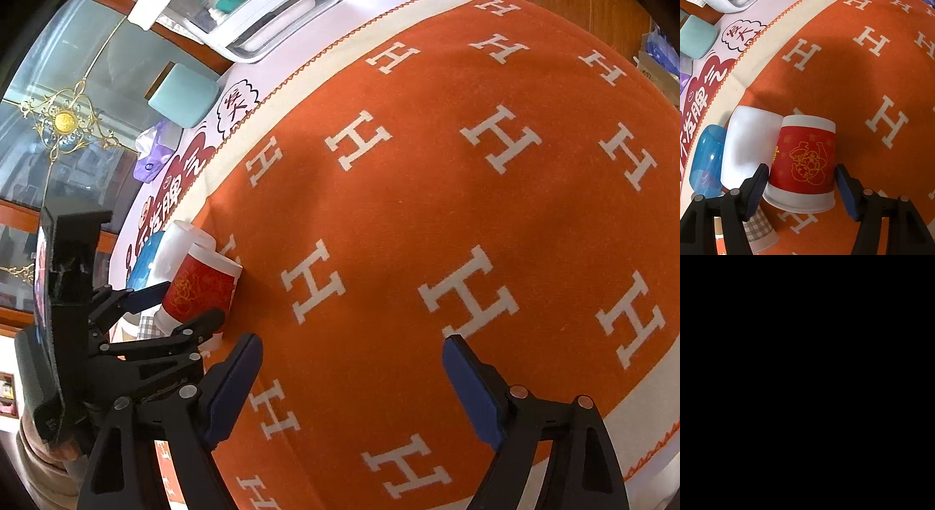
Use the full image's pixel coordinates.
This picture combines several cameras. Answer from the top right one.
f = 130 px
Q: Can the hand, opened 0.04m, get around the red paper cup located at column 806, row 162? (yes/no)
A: no
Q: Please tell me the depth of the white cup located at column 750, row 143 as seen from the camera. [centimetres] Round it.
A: approx. 12cm
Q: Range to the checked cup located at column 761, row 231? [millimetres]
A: approx. 126mm
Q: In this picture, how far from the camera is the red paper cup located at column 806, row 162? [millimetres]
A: approx. 100mm
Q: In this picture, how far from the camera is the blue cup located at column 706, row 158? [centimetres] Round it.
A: approx. 14cm
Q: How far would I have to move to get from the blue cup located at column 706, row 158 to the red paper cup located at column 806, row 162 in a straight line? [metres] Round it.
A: approx. 0.14m
